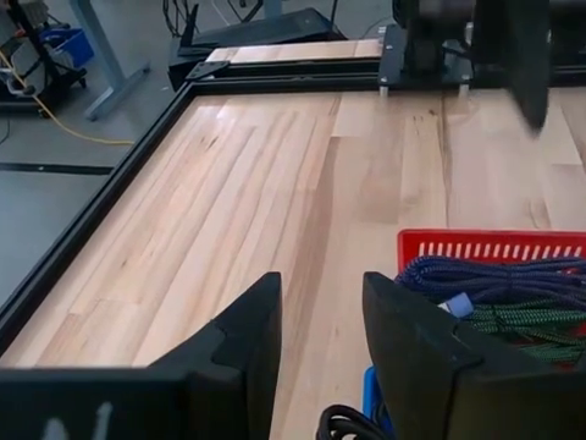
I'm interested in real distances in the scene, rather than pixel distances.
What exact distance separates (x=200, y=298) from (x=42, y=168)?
2400 mm

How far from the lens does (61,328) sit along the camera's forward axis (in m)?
0.370

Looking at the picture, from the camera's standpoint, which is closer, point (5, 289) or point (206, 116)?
point (206, 116)

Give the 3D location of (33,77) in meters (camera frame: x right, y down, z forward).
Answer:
(-1.760, -0.965, 2.649)

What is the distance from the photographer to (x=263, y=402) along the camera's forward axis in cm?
7.6

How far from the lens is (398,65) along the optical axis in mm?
581

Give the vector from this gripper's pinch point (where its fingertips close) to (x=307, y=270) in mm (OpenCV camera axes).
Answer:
(4, 28, 267)

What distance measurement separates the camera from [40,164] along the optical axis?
2326 millimetres

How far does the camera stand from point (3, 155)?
246.5cm

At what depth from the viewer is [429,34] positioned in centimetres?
51.8

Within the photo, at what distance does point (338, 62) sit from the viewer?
24.96 inches

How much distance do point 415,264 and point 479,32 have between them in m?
0.137

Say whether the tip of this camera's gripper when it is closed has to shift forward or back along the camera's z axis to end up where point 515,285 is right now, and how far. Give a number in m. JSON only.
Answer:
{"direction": "forward", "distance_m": 0.141}

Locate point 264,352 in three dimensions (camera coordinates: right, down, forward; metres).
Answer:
(-0.006, 0.025, 0.076)

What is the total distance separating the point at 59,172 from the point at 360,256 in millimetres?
2337

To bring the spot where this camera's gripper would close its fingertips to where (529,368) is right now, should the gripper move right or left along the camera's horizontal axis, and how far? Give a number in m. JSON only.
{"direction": "right", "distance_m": 0.026}

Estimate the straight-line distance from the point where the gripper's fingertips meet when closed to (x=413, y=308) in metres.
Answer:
0.033

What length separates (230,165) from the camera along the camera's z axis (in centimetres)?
51.4

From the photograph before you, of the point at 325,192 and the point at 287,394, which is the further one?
the point at 325,192

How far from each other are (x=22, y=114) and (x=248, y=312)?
3492 mm

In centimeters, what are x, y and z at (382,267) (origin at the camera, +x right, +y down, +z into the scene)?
(8.3, 4.3, 36.6)

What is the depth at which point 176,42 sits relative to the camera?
1.343 metres

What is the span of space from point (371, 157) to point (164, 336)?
0.307 m

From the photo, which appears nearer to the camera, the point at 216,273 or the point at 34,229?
the point at 216,273

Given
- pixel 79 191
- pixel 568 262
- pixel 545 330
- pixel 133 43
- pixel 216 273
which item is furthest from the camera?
pixel 133 43

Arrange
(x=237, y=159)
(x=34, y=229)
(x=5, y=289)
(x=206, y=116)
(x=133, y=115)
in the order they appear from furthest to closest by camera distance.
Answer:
1. (x=133, y=115)
2. (x=34, y=229)
3. (x=5, y=289)
4. (x=206, y=116)
5. (x=237, y=159)

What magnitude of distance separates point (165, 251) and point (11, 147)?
2.746 m
